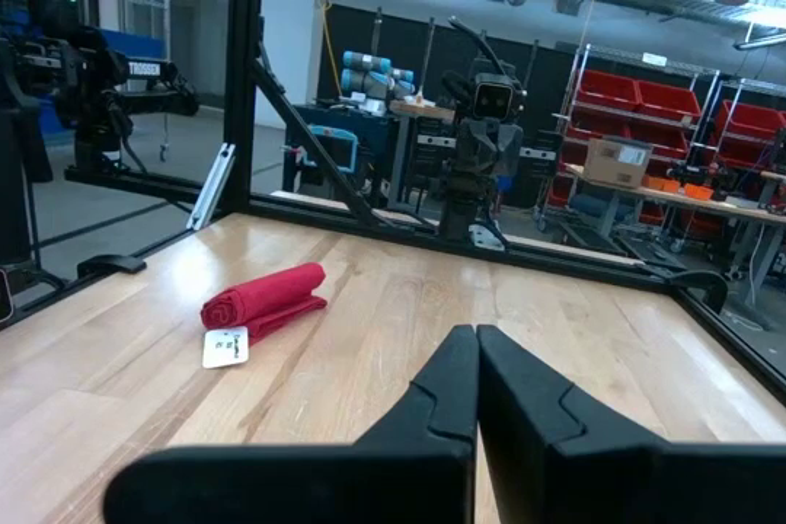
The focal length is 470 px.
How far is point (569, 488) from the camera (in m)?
0.052
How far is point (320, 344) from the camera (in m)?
0.414
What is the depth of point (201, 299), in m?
0.456
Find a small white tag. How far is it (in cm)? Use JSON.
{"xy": [226, 341], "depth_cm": 38.6}
